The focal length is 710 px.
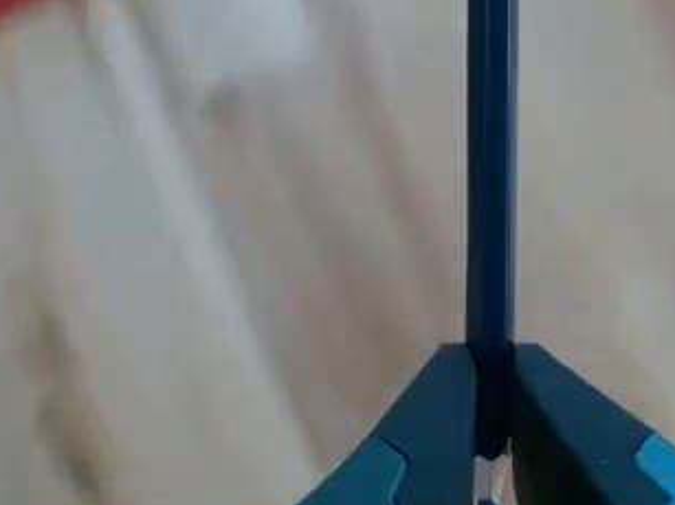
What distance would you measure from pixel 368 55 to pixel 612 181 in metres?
0.07

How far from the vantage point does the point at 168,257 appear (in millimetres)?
185

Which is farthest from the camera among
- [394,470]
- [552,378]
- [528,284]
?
[528,284]

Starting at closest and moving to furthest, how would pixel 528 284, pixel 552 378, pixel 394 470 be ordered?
pixel 394 470
pixel 552 378
pixel 528 284

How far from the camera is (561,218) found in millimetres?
180

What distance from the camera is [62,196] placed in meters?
0.19

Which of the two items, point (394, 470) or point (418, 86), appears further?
point (418, 86)

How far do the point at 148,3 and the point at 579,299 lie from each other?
13.6 cm

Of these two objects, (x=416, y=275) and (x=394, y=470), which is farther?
(x=416, y=275)

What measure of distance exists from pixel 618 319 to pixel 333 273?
0.07 meters

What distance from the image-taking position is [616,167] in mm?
180

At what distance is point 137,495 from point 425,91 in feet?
0.41

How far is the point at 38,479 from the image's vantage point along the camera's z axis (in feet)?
0.59

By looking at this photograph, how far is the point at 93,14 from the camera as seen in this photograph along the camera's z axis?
0.639 ft

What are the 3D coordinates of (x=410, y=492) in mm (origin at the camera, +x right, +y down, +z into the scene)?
(7, 21, 62)

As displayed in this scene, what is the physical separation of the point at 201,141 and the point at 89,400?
0.07 meters

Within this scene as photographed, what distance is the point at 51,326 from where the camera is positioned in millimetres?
185

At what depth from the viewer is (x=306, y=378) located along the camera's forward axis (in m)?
0.18

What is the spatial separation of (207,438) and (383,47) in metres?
0.11

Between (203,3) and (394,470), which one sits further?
(203,3)

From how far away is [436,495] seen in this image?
0.203 ft

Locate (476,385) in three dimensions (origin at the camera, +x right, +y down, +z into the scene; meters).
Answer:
(0.018, 0.017, 0.091)

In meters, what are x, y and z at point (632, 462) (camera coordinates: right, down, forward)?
(0.028, 0.020, 0.066)
